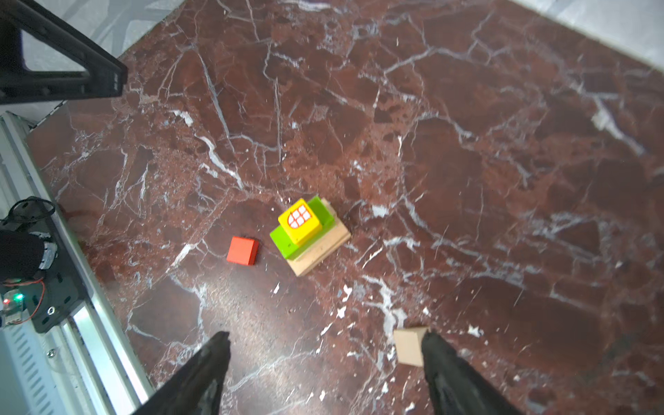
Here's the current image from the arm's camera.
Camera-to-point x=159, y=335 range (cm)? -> 29.6 cm, roughly.
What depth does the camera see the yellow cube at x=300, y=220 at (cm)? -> About 21.2 cm from the camera.
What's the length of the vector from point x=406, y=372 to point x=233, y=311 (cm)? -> Roughly 21.0 cm.
